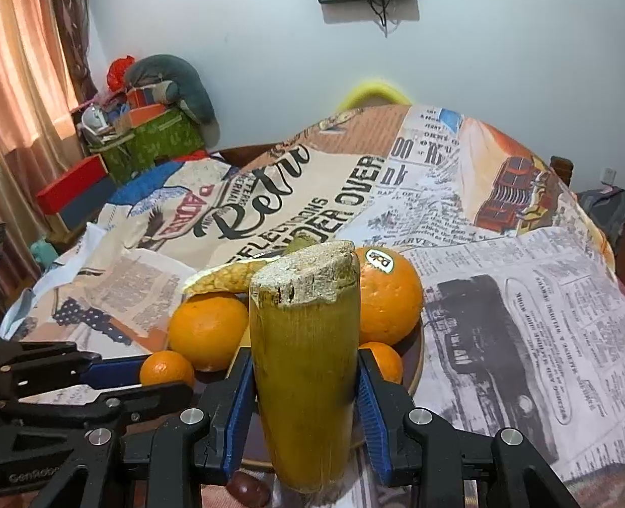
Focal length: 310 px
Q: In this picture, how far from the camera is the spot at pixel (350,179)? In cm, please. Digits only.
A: 45.9
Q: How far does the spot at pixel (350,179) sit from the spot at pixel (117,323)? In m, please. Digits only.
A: 0.366
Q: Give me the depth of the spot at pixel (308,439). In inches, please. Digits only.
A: 3.8
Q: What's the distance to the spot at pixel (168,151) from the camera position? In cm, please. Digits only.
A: 142.3
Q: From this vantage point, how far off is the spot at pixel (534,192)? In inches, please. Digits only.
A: 14.2
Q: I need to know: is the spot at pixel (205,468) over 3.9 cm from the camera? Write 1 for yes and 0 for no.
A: 1
